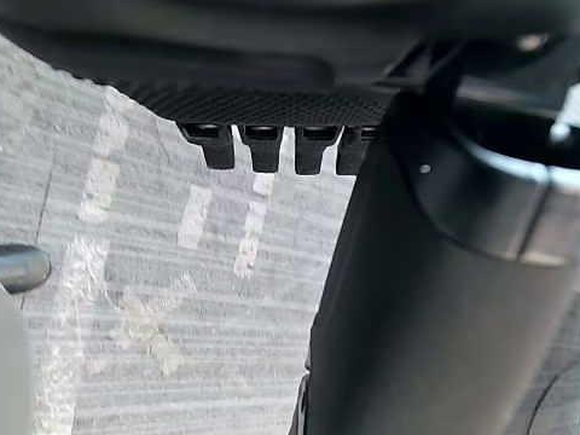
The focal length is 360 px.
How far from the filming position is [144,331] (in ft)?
1.963

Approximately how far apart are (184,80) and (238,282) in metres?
0.654

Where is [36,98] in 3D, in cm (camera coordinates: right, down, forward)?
(-34.4, -16.2, 49.5)

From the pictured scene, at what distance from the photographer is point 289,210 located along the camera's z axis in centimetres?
74.6

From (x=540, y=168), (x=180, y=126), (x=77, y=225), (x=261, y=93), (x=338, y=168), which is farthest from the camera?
(x=77, y=225)

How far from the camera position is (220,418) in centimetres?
66.9

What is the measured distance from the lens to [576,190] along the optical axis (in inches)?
1.66

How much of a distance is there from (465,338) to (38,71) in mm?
617

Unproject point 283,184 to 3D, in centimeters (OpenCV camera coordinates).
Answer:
(-1.2, -6.8, 73.7)

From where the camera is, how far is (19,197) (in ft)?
1.596

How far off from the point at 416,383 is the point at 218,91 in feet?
0.199

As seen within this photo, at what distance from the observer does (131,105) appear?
563 mm

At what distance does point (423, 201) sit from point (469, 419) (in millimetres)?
35

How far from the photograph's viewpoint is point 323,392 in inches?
2.38

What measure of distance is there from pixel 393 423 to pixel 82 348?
62.0 centimetres

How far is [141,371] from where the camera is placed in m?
0.596

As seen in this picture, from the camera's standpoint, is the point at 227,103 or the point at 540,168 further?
the point at 227,103

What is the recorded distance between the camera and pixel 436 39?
0.046 metres

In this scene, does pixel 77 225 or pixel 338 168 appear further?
pixel 77 225

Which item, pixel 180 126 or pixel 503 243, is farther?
pixel 180 126

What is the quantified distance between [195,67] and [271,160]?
0.112m

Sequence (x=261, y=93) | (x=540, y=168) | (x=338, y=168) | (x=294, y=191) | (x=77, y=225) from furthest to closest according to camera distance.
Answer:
1. (x=294, y=191)
2. (x=77, y=225)
3. (x=338, y=168)
4. (x=261, y=93)
5. (x=540, y=168)

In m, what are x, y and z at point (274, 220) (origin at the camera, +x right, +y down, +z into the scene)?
(-0.029, 0.006, 0.728)
